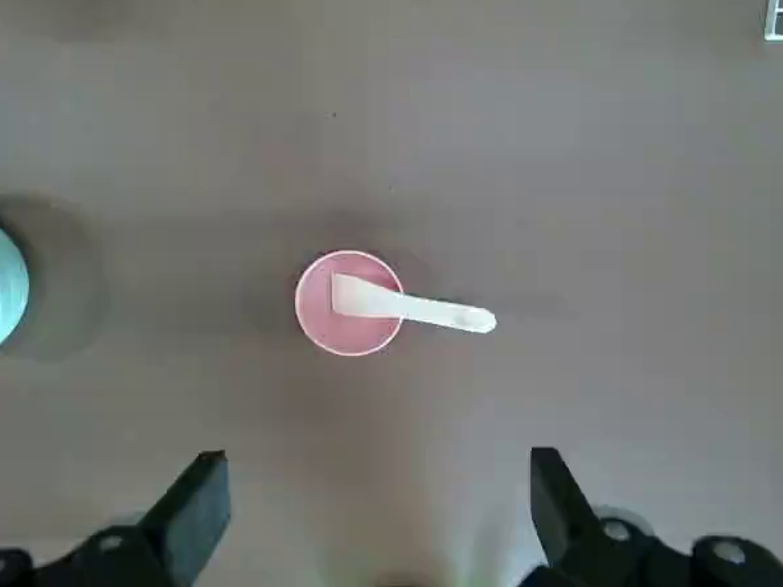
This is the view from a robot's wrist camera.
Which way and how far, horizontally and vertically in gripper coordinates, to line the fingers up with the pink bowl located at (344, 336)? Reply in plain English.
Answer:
The alignment correction needed for the pink bowl located at (344, 336) in the tool frame is 0.070 m to the left and 0.068 m down.
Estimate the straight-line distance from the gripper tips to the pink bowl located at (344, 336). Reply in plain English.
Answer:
Measured from the fingertips, the pink bowl located at (344, 336) is 0.439 m away.
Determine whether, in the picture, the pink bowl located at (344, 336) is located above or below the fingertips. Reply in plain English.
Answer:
The pink bowl located at (344, 336) appears above the fingertips in the picture.
